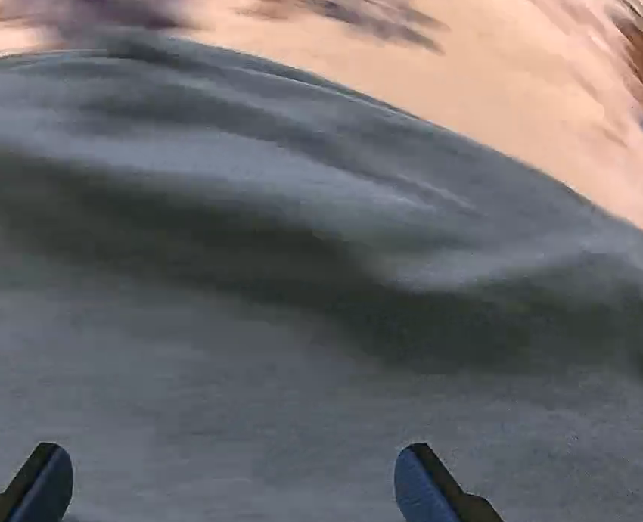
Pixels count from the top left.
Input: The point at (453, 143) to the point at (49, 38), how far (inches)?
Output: 12.3 inches.
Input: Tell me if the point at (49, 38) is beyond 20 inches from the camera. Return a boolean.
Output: False
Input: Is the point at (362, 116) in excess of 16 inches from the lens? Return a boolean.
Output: False
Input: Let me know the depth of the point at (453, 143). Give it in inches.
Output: 12.0 inches.
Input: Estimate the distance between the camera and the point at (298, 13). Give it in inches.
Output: 13.1 inches.
